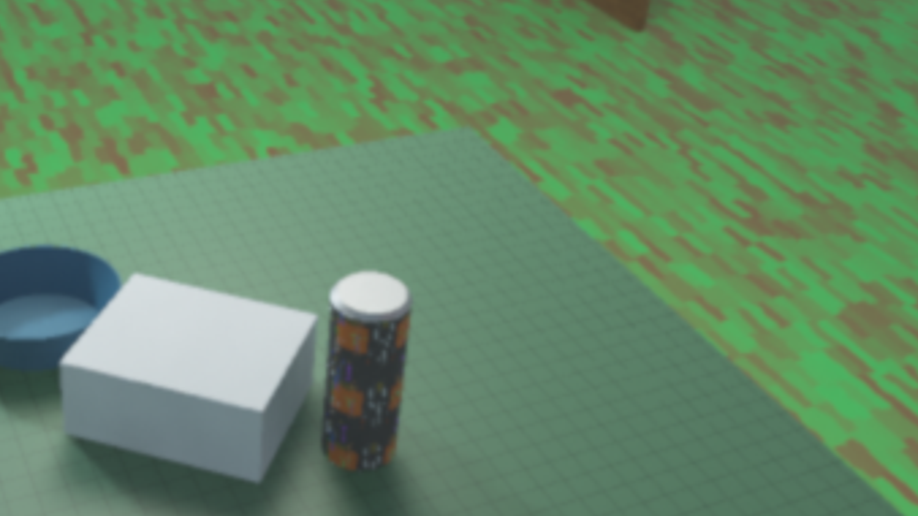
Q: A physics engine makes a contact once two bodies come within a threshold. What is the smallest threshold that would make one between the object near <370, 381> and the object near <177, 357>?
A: 3 centimeters.
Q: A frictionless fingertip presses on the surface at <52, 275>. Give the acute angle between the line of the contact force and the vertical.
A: 69 deg.
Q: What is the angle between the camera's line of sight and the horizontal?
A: 32 deg.
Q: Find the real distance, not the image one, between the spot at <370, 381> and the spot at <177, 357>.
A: 14 centimeters.
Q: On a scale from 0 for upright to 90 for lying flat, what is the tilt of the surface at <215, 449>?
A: 0 deg.
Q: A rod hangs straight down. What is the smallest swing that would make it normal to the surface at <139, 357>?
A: 0 deg.
